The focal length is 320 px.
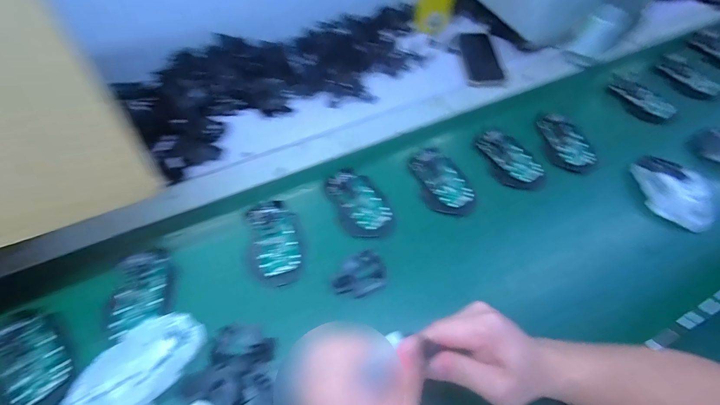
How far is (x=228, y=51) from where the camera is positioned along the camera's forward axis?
1.909 ft

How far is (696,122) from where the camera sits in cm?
50.9

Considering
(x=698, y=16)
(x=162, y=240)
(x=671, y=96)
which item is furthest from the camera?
(x=698, y=16)

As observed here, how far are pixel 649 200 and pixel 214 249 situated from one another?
608 millimetres

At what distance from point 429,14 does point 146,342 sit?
28.00 inches

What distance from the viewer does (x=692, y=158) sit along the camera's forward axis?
519 millimetres

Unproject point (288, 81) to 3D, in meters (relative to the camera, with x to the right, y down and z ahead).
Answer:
(-0.128, -0.216, 0.578)

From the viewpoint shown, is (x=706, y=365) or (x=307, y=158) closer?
(x=706, y=365)

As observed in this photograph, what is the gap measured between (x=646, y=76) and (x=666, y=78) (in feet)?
0.127

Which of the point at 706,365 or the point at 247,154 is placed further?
the point at 247,154

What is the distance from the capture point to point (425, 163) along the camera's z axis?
19.02 inches

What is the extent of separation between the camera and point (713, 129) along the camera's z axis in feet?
1.627

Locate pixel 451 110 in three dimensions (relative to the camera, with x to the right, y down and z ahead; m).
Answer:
(0.158, -0.159, 0.562)

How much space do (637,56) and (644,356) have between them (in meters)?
0.546

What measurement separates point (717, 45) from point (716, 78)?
80mm

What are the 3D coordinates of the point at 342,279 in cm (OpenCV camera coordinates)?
(-2.1, 9.6, 40.6)

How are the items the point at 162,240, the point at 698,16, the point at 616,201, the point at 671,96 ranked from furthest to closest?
the point at 698,16 > the point at 671,96 > the point at 616,201 > the point at 162,240

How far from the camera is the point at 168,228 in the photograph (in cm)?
43.4

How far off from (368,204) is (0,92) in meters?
0.390

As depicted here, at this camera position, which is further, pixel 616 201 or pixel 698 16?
pixel 698 16

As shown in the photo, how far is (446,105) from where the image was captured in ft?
1.863

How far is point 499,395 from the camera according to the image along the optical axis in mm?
262

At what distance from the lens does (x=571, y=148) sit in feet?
1.650
